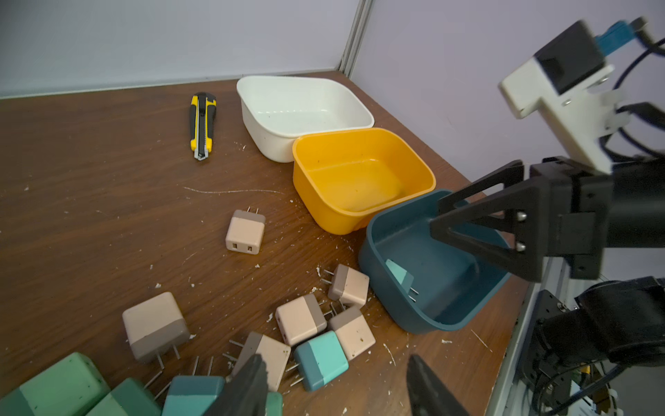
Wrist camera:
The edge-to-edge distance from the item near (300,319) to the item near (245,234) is 7.6 centimeters.
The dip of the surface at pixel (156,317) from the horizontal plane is 1 deg.
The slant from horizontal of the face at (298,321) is 2 deg.
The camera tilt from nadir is 45 deg.
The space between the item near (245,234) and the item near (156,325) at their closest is 7.7 centimeters.
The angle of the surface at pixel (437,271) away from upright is 89 deg.
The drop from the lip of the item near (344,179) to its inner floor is 6.1 centimeters.
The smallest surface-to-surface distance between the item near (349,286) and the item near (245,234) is 9.9 centimeters.
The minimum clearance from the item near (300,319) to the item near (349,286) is 2.7 centimeters.
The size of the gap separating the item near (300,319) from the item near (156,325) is 8.1 centimeters.
